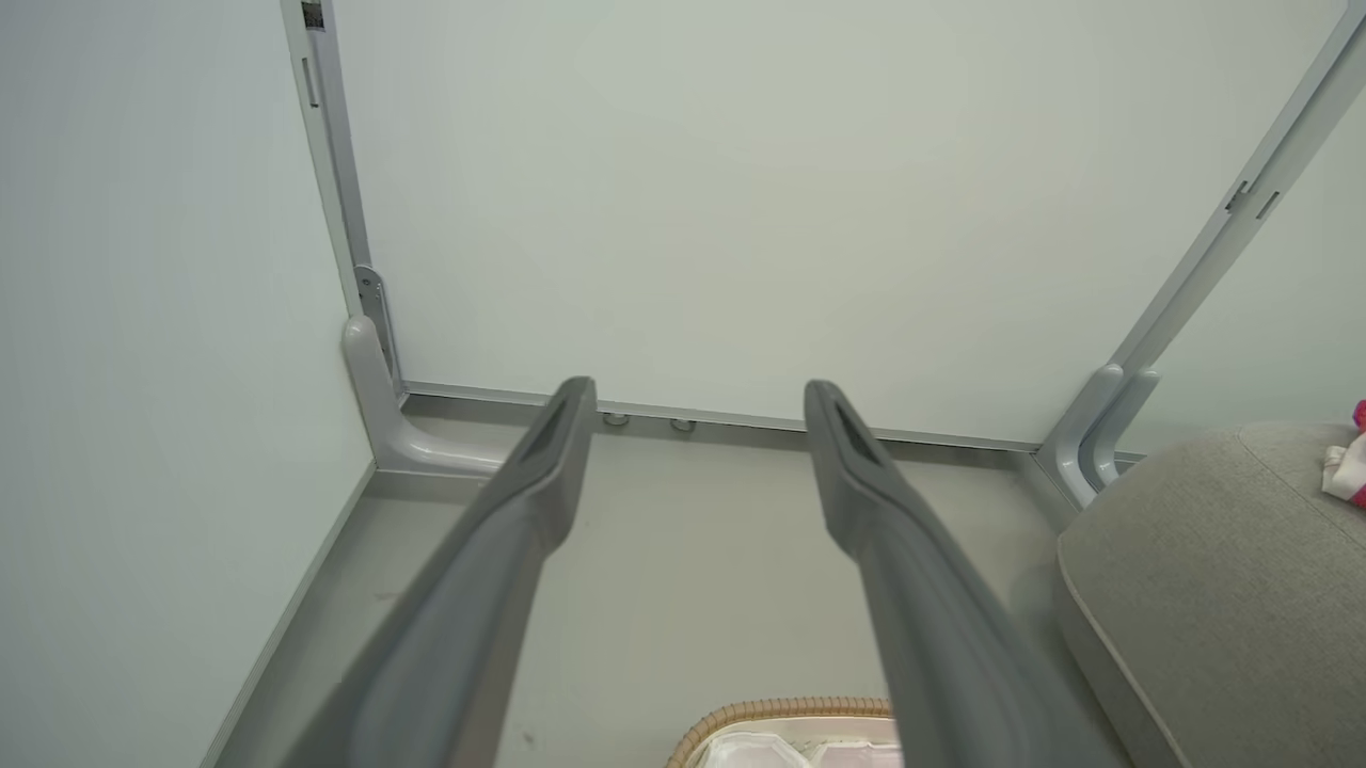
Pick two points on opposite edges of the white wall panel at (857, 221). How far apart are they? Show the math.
Actual size ≈ 97.7 cm
Edge pixels: (367, 221), (1206, 221)
Size in the image = 1206 - 367 = 839 px
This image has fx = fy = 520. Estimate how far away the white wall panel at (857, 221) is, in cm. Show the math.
Distance from the camera = focal length · actual size / size in the image = 520 · 97.7 / 839 = 60.6 cm
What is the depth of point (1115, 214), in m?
0.591
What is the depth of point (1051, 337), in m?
0.689
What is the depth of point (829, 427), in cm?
9.4
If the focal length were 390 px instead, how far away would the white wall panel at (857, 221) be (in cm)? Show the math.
Distance from the camera = focal length · actual size / size in the image = 390 · 97.7 / 839 = 45.4 cm
